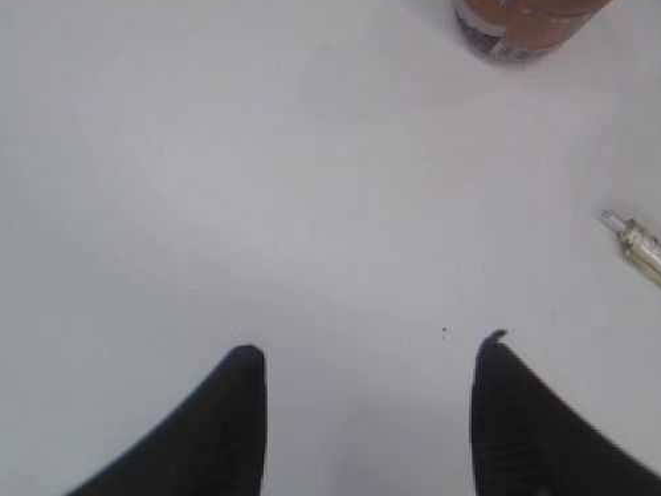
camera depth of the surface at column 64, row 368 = 28.0cm
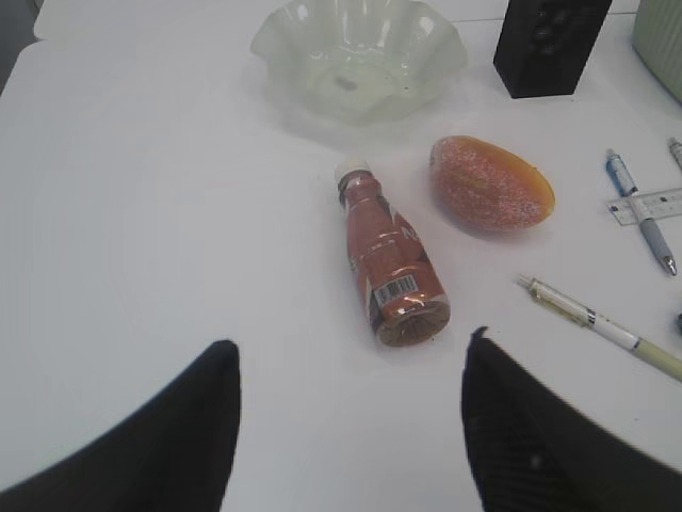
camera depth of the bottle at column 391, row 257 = 36.8cm
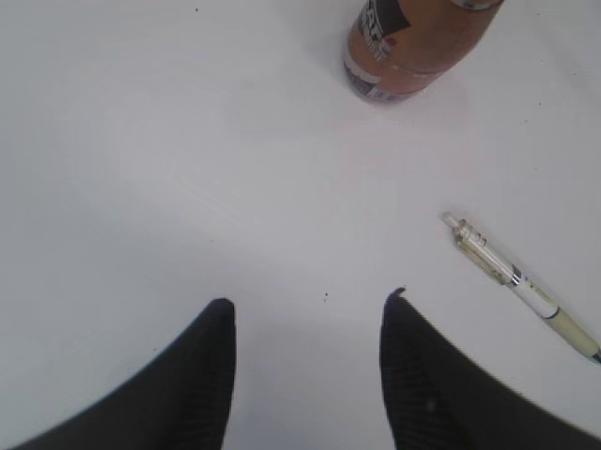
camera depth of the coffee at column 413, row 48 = 21.9cm
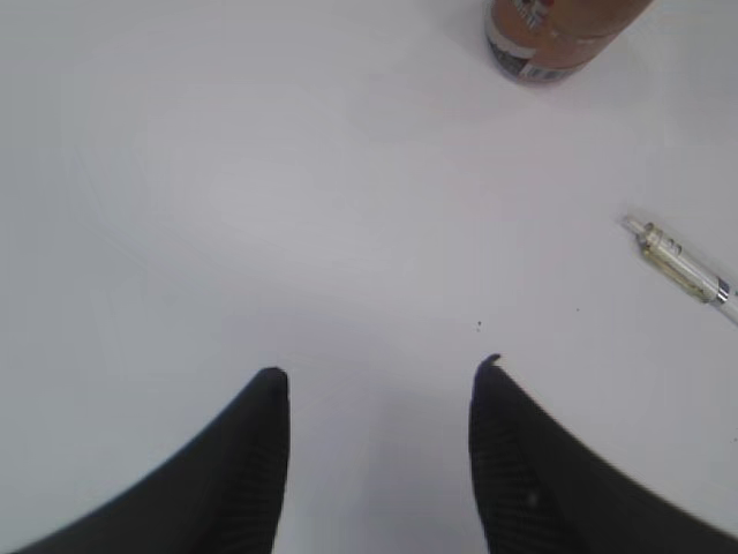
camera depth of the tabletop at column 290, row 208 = 28.3cm
